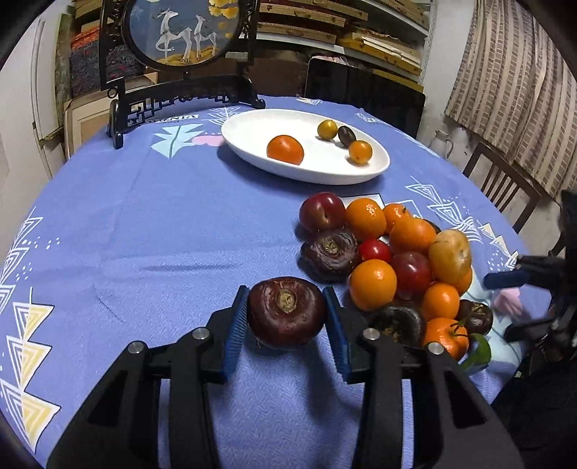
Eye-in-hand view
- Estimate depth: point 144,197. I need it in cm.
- 20.9 centimeters
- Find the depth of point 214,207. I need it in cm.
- 21.0 centimeters
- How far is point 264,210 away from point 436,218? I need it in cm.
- 23.9 centimeters
